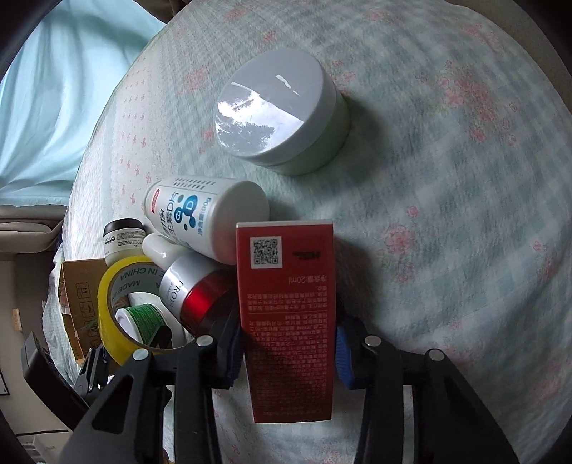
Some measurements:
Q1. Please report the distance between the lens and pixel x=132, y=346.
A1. 0.097 m

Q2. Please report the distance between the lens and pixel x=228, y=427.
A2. 0.160 m

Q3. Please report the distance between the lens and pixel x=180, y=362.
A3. 0.062 m

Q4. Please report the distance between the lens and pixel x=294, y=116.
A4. 0.079 m

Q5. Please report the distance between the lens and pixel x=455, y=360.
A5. 0.077 m

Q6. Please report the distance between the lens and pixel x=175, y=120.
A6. 0.184 m

